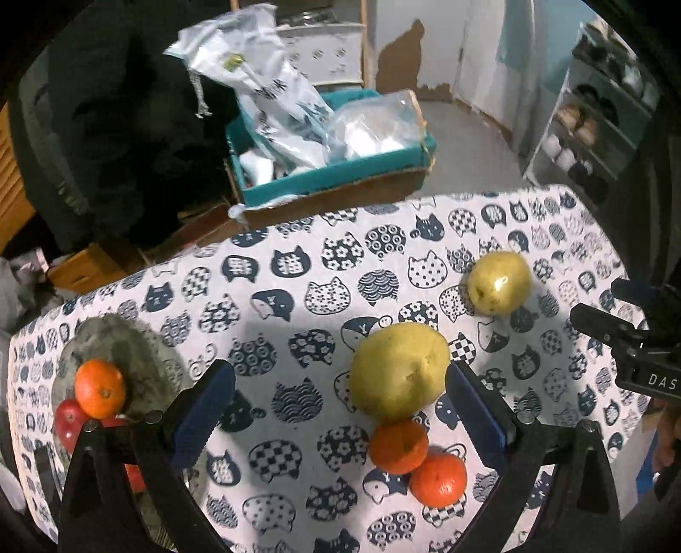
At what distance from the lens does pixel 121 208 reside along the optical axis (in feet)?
1.109

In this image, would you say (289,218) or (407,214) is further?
(289,218)

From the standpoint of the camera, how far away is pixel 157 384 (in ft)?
0.653

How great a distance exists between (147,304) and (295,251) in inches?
6.80

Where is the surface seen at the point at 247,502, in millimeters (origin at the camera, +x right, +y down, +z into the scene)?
(-70, 165, 141)

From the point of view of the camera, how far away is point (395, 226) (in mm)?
261

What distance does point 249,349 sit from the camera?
0.661 ft

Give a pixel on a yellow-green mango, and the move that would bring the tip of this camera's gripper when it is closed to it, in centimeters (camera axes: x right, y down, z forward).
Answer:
(398,368), offset (3.8, 1.6, 2.5)

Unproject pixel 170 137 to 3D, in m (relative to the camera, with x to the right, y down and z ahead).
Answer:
(-0.318, -0.282, 0.356)

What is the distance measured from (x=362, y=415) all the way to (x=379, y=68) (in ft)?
5.360

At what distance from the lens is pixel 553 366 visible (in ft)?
0.680

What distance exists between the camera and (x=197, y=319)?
8.38 inches

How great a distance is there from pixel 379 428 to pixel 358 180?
0.358m

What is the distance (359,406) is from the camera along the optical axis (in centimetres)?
16.9

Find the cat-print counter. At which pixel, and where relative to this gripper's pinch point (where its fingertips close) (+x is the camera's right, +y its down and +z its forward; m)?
(298, 264), offset (-0.039, -0.057, 0.121)

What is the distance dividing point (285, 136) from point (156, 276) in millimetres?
306

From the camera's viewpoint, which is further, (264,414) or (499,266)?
(499,266)

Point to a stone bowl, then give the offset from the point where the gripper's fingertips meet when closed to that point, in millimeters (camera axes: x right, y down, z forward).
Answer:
[124,362], offset (-241, 50, 81)

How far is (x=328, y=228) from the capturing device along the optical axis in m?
0.262

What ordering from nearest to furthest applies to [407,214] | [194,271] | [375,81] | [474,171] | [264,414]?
1. [264,414]
2. [194,271]
3. [407,214]
4. [474,171]
5. [375,81]
